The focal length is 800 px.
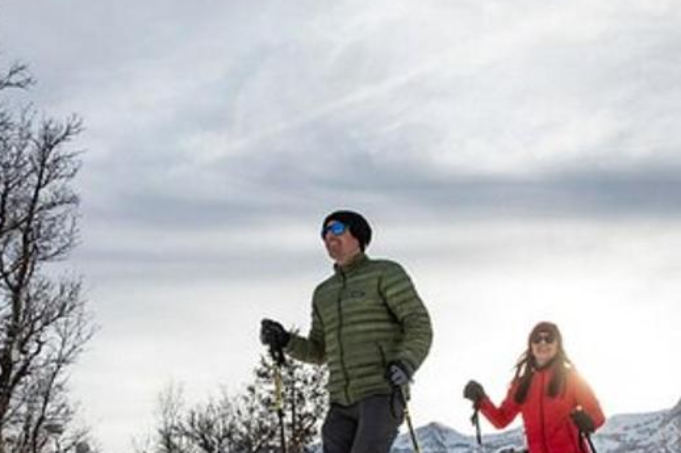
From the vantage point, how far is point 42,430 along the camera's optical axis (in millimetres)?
20480

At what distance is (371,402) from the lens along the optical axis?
4286mm

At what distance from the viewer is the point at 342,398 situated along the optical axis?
14.6ft

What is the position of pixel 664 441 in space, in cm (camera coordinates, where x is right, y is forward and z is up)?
(952, 2287, -632)

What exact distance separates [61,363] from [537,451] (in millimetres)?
18938

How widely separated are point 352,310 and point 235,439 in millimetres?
16844

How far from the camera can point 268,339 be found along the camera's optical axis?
497cm

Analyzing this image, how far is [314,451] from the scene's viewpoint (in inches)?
866

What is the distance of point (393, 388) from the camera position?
4.29 meters

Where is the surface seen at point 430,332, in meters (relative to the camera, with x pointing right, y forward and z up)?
(0.49, 4.36, -0.59)

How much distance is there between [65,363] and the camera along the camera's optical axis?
2148 cm

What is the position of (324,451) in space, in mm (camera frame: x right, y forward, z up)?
(-98, 4484, -1298)

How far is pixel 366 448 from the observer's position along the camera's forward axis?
4.16 meters

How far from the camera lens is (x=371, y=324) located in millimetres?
4417
